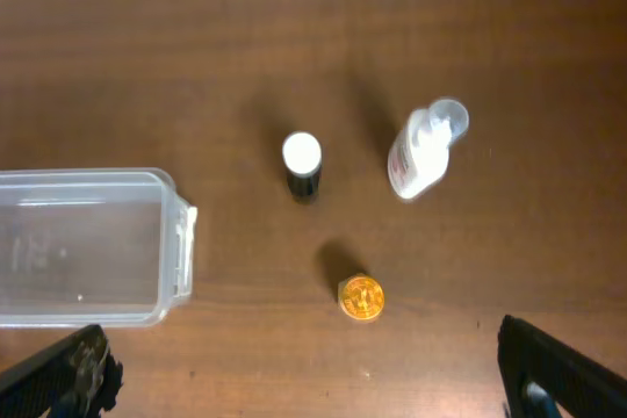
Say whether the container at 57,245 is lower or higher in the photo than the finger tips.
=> higher
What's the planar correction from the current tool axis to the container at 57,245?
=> left by 26.3 centimetres, down by 14.4 centimetres
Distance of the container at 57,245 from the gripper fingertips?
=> 41.9 centimetres
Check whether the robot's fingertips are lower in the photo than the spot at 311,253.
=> yes
